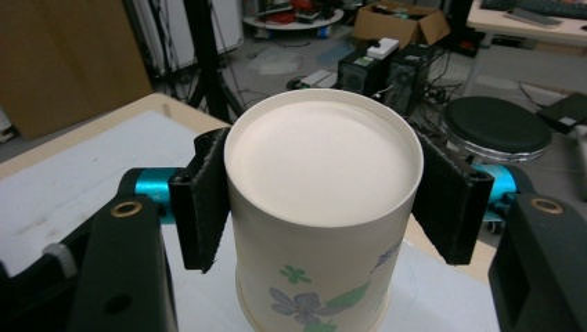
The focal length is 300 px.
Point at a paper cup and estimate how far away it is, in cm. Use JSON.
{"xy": [321, 208], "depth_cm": 7.7}
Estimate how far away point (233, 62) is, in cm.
237.1
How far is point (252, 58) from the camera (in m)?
2.42
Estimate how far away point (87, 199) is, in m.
0.44
